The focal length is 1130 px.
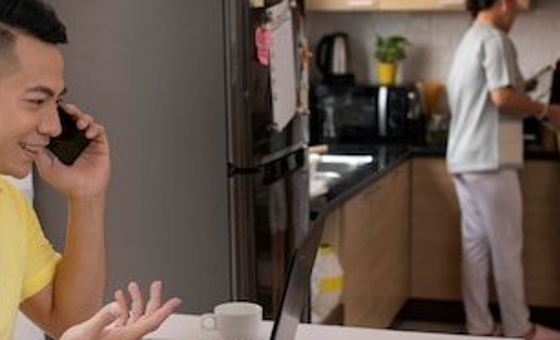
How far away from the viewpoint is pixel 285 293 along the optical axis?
1600mm

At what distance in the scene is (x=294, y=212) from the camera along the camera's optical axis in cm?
339

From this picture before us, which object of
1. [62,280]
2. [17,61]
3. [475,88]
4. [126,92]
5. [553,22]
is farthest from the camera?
[553,22]

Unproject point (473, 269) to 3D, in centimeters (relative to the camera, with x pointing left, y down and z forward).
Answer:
(-85, 44, 501)

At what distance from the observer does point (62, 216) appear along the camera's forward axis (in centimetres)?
303

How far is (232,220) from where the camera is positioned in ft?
9.77

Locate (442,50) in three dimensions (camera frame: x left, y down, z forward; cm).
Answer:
(-81, -60, 572)

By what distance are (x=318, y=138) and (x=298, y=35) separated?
205 cm

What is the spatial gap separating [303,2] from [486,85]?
4.61 feet

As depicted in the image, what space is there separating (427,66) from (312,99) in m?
0.66

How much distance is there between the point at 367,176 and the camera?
4.39 metres

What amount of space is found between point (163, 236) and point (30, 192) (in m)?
0.37

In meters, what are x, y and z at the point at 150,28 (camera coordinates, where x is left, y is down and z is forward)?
(0.33, -0.36, 2.91)

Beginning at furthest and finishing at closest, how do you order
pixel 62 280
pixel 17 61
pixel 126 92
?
pixel 126 92 → pixel 62 280 → pixel 17 61

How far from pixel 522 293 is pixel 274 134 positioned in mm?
2205

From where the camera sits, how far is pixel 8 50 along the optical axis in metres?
1.77

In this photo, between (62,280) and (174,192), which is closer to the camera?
(62,280)

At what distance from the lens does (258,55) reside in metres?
3.00

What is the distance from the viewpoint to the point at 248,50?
115 inches

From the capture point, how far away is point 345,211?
4.20m

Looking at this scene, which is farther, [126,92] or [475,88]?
[475,88]

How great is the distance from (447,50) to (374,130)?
0.66 metres

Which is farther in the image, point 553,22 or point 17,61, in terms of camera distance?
point 553,22
